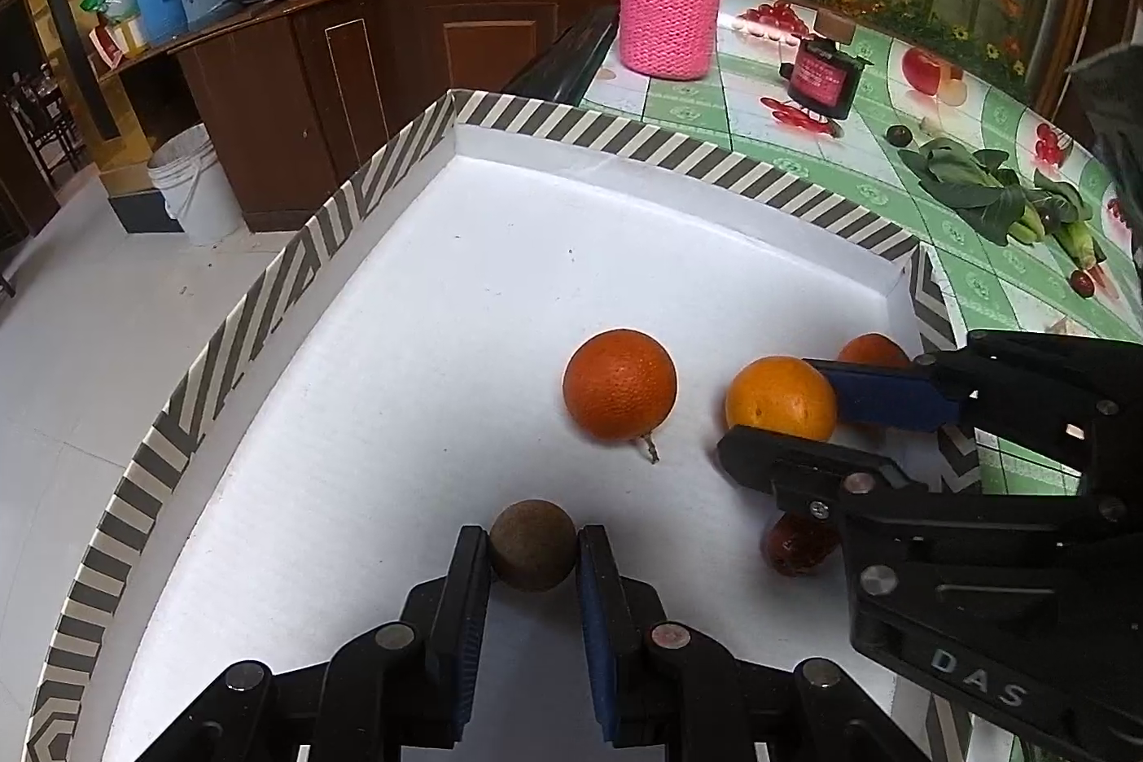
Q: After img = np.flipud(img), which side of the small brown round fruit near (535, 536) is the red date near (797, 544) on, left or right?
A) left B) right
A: B
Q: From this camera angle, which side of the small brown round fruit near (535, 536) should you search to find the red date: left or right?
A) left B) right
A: B
